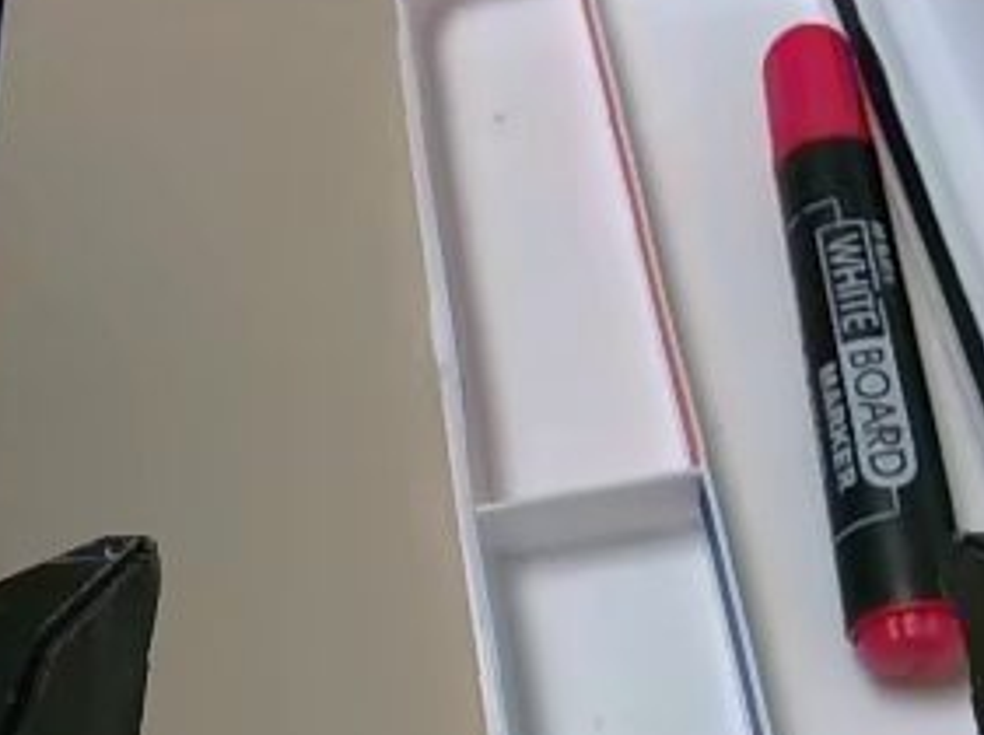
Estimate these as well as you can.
> For the longest reach from an image edge to the thin black strip, should the arm enter from the right or left edge?
Left.
> With the camera held level facing north, which way from centre lies the thin black strip, west or east?
East.
